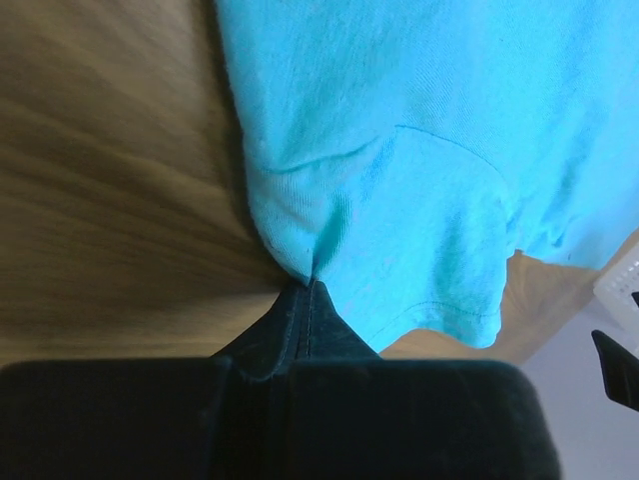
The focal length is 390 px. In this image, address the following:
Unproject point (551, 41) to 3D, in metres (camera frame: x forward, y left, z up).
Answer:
(0.143, -0.085, 0.075)

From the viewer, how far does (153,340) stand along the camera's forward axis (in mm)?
127

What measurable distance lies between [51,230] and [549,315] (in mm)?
623

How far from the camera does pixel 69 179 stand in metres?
0.082

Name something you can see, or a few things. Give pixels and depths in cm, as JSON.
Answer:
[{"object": "t-shirt", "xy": [419, 150], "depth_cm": 14.0}]

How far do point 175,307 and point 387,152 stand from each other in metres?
0.086

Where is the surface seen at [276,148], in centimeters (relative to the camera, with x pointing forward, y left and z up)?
(10.3, 1.2, 2.6)

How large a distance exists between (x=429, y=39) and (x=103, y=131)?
8.8 centimetres

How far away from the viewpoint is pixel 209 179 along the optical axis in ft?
0.333

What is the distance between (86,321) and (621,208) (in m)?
0.430

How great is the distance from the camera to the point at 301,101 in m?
0.099

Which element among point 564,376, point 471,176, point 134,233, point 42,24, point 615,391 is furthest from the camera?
point 564,376

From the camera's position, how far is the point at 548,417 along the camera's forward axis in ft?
2.485

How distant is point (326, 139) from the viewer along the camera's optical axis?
0.110m

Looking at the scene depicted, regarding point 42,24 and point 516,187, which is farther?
point 516,187

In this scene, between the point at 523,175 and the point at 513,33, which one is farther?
the point at 523,175

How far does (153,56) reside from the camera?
76 millimetres

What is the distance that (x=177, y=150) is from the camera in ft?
0.300
